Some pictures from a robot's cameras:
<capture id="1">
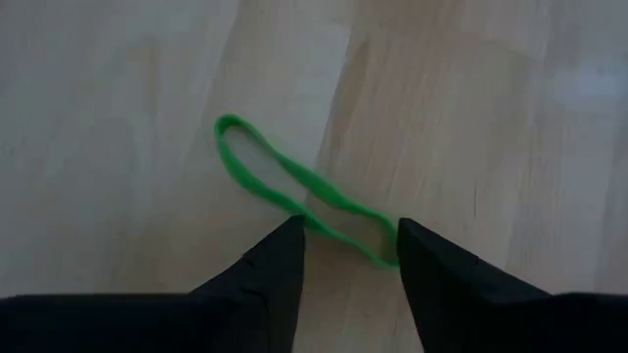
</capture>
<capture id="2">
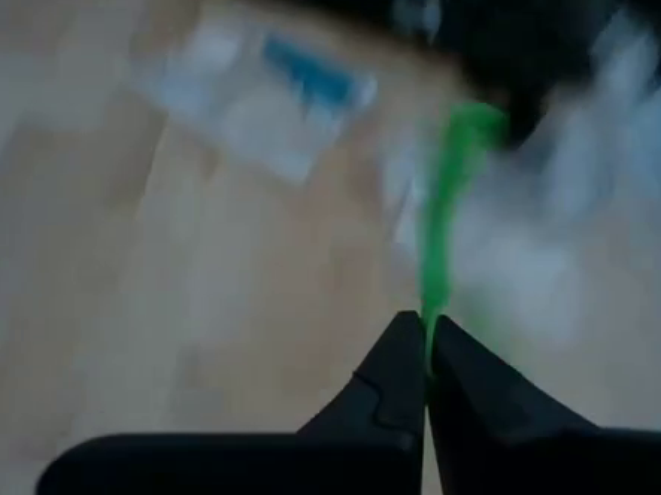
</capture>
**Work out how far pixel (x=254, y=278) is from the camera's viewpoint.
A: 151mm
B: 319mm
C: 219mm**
B

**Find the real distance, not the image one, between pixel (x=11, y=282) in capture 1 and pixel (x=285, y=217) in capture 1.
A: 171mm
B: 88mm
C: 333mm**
B

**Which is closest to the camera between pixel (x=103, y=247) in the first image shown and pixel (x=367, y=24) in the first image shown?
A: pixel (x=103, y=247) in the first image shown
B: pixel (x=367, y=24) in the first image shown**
A

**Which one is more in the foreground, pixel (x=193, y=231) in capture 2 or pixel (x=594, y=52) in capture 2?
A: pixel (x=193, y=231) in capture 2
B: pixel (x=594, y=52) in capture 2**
B

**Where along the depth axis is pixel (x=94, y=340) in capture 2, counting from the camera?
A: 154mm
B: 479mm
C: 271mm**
C

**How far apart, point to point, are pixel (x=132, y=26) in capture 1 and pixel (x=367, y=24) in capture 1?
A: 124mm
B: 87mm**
B

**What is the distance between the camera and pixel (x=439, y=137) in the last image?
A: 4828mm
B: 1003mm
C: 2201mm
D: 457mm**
D

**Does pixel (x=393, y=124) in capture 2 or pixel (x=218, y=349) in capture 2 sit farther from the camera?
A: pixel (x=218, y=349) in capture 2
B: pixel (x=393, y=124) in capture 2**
B

